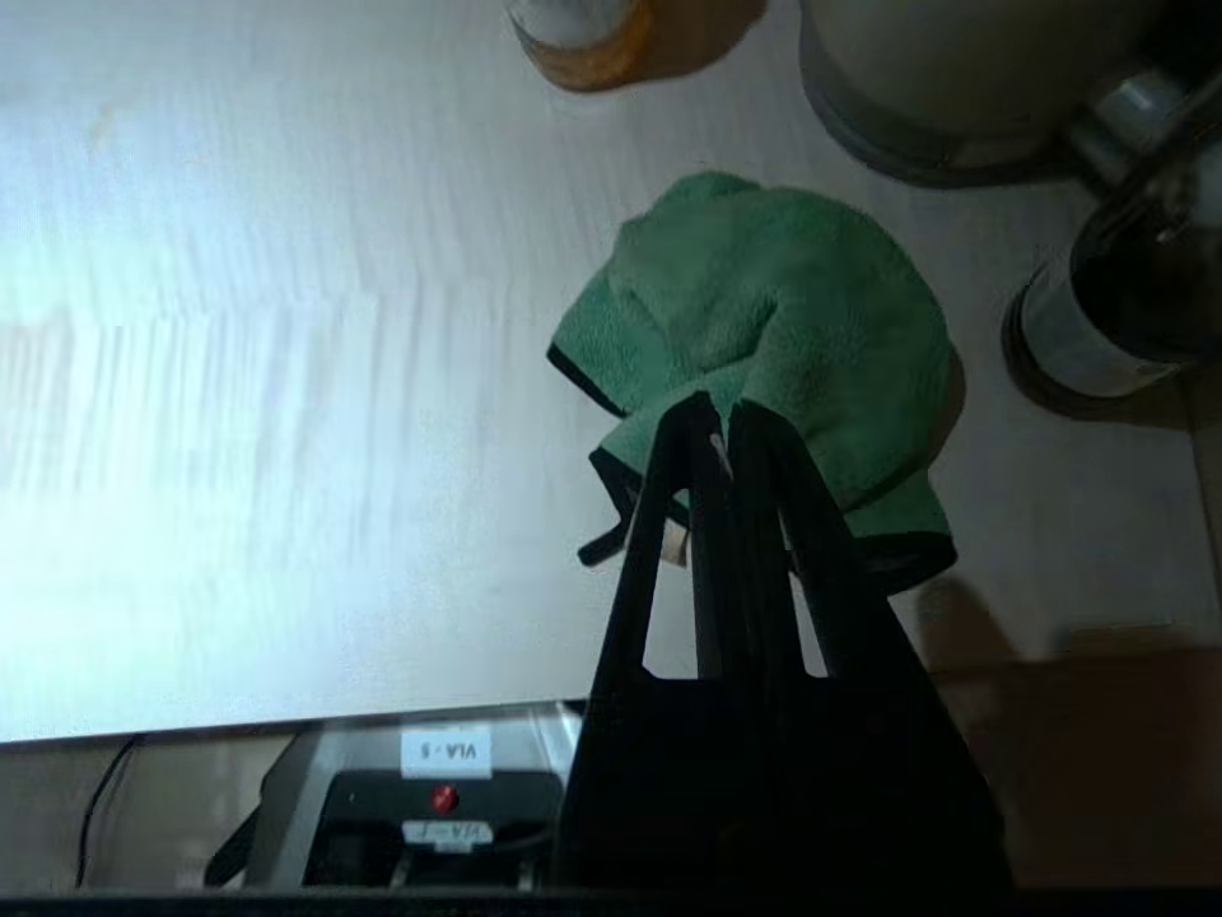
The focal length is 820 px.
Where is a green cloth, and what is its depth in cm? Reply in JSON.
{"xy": [756, 301], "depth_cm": 30.3}
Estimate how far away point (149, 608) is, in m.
0.394
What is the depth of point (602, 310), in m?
0.366
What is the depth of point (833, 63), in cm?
33.7
